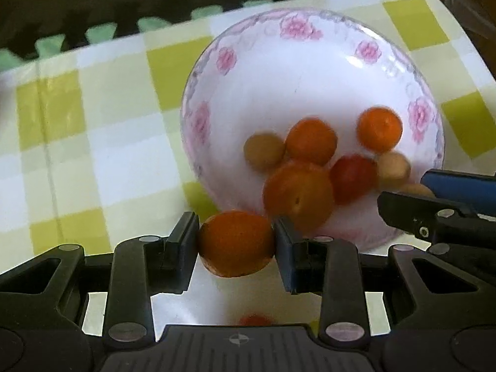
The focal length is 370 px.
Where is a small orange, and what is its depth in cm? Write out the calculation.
Position in the image: (380, 128)
Edges: (379, 107), (379, 152)
Span in the image = 152 - 107 = 45 px
Actual span ~ 3.1 cm
Depth = focal length * actual span / span in the image = 370 * 3.1 / 45 = 25.5 cm
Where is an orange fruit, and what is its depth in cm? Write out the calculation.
Position in the image: (235, 241)
Edges: (231, 210), (240, 276)
Span in the image = sqrt((240 - 231)**2 + (276 - 210)**2) = 67 px
Actual span ~ 2.6 cm
Depth = focal length * actual span / span in the image = 370 * 2.6 / 67 = 14.4 cm
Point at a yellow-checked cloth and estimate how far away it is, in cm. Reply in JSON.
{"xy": [65, 148], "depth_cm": 24.3}
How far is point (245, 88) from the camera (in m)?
0.263
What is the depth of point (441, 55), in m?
0.305
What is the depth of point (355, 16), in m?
0.311
